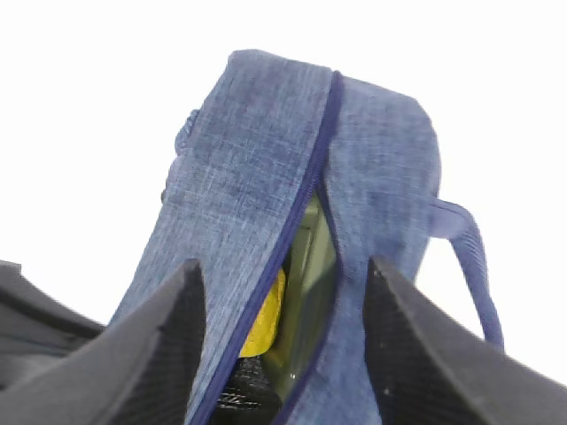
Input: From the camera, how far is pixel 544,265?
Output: 334 millimetres
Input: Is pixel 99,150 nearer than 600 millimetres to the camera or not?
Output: Yes
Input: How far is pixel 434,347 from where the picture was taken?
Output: 77 millimetres
